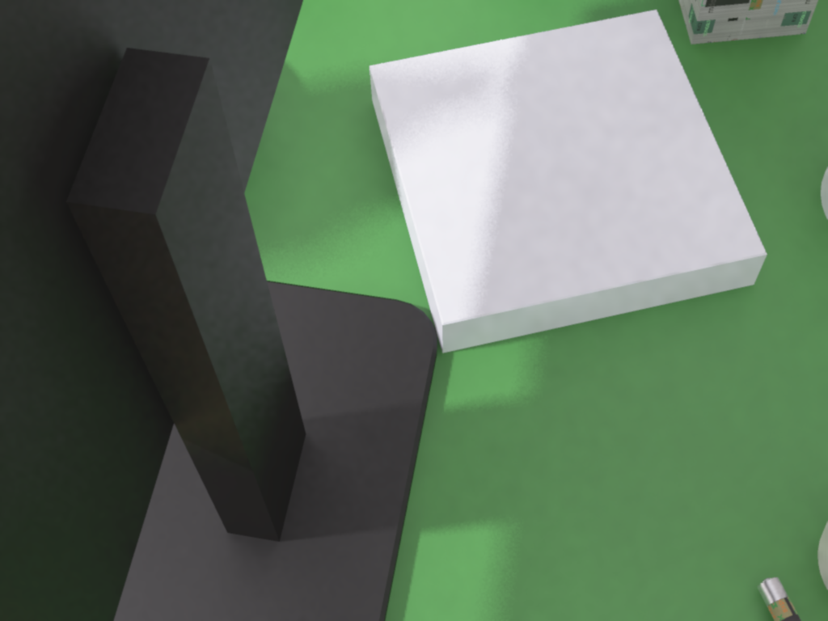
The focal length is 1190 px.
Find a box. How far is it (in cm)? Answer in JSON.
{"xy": [559, 180], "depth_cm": 62.4}
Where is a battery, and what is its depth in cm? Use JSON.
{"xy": [777, 600], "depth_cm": 53.4}
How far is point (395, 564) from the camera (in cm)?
55.3
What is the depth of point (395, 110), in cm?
64.9
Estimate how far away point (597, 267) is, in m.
0.597
